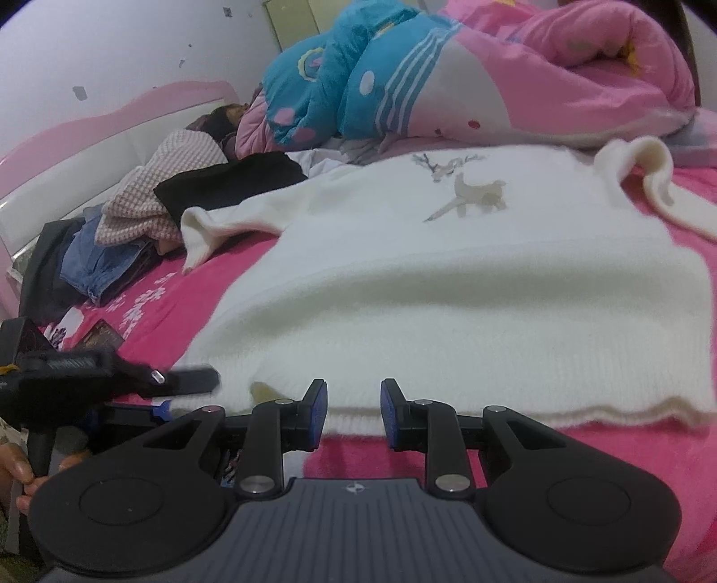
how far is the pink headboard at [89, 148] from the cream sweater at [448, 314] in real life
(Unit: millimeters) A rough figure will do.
It comes to 1350 millimetres.

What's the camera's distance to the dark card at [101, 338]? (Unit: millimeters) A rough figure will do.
Around 382 millimetres.

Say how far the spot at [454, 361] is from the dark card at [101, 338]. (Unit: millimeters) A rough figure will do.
I'd say 470 millimetres.

